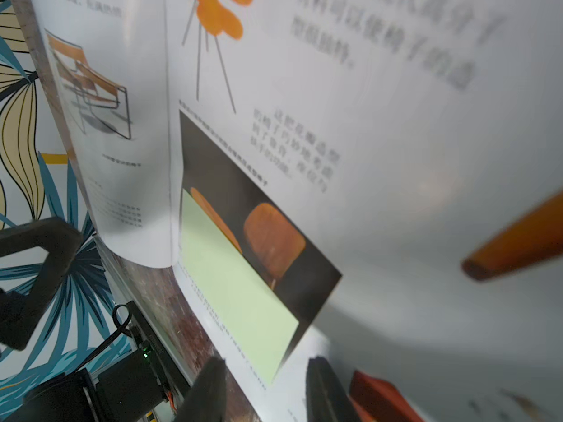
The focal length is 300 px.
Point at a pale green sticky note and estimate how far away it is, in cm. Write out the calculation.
Pixel: (260, 323)
Edge pixels: (182, 210), (283, 355)
Size in the image = sqrt((283 - 182)^2 + (355 - 210)^2) = 177 px
True size ≈ 7.7 cm
Distance from the camera = focal length * true size / size in the image = 300 * 7.7 / 177 = 13.1 cm
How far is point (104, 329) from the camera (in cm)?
63.3
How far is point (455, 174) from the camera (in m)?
0.049
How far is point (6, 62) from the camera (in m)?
0.441
